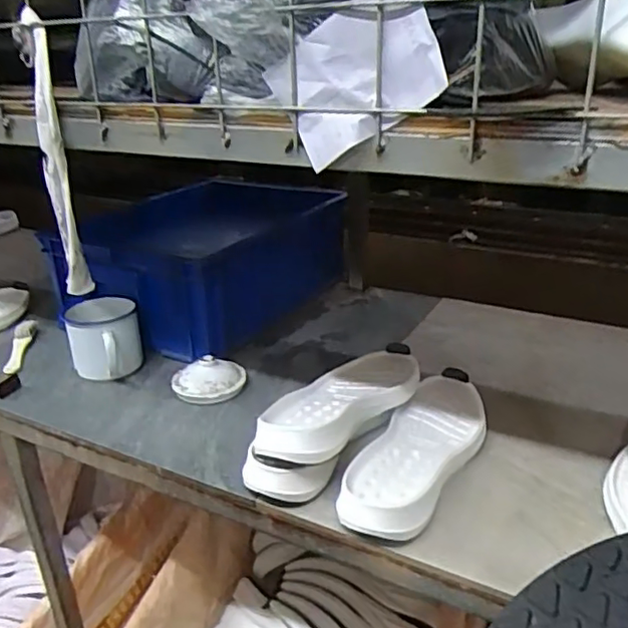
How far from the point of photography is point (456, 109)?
410 millimetres

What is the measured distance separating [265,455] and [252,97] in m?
0.342

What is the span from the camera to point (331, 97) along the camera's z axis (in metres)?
0.449

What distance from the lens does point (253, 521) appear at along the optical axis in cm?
67.2

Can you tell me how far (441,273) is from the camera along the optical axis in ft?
6.161

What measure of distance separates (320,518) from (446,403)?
0.233m

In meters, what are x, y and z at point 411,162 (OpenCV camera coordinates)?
(0.069, -0.107, 0.438)

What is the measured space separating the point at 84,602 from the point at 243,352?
59.8 centimetres

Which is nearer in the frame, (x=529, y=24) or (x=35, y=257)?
(x=529, y=24)

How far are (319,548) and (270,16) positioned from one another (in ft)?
1.616

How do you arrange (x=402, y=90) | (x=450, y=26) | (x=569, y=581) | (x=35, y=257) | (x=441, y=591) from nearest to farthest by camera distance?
(x=569, y=581), (x=402, y=90), (x=450, y=26), (x=441, y=591), (x=35, y=257)

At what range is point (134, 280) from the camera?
96.6cm

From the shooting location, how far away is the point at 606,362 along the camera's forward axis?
0.923 meters

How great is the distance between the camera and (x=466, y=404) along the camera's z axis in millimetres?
783

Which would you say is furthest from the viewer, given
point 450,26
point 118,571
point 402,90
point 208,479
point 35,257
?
point 35,257

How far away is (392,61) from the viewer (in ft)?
1.385

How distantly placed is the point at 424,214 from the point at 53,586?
78.13 inches

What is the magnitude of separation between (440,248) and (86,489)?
4.079 feet

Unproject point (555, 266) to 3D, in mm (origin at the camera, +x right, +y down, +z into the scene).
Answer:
(681, -135, 1755)

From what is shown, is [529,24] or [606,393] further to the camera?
[606,393]

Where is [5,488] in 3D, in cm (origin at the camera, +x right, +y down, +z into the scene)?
(-75.6, 42.6, 152.3)

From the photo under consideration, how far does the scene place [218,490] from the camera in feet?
2.256

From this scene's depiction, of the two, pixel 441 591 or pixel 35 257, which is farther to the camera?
pixel 35 257
